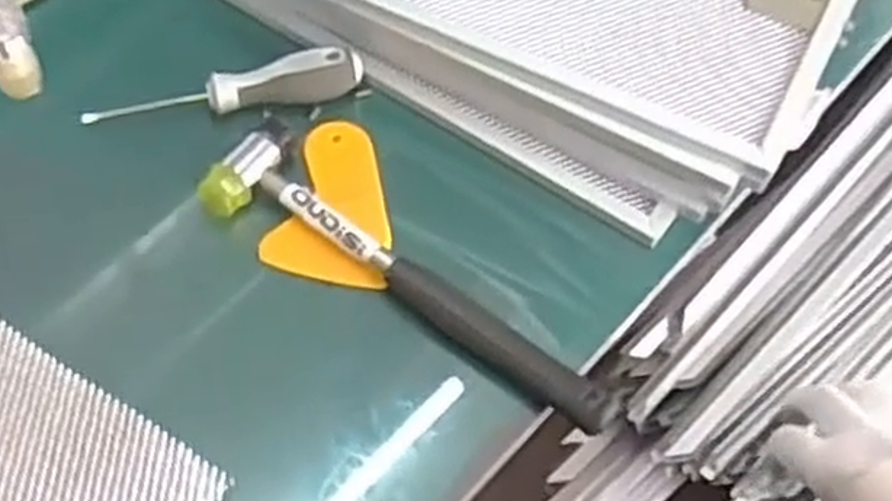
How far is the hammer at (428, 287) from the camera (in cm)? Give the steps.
Opposite edges: (237, 144), (593, 434)
Real span across the view ≈ 23.7 cm
Apparent span = sqrt((593 - 237)^2 + (434 - 144)^2) = 459 px
Focal length ≈ 1050 px
Depth = focal length * real span / apparent span = 1050 * 23.7 / 459 = 54.2 cm
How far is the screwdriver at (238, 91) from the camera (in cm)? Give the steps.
Opposite edges: (81, 113), (361, 82)
Real span across the view ≈ 15.7 cm
Apparent span = sqrt((361 - 81)^2 + (113 - 82)^2) = 282 px
Depth = focal length * real span / apparent span = 1050 * 15.7 / 282 = 58.5 cm
